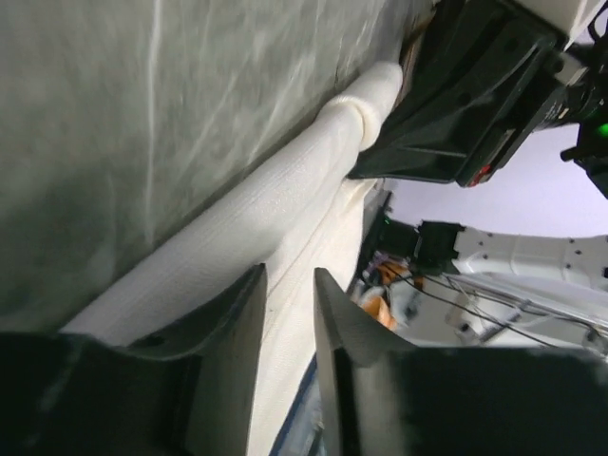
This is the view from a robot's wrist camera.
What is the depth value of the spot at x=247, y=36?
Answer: 0.098 m.
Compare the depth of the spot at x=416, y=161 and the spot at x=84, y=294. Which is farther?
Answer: The spot at x=416, y=161.
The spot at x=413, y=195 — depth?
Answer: 0.919 m.
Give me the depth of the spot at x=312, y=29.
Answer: 0.136 m.
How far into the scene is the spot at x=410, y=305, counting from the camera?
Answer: 1.052 m.
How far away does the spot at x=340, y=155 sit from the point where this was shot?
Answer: 0.176 m.
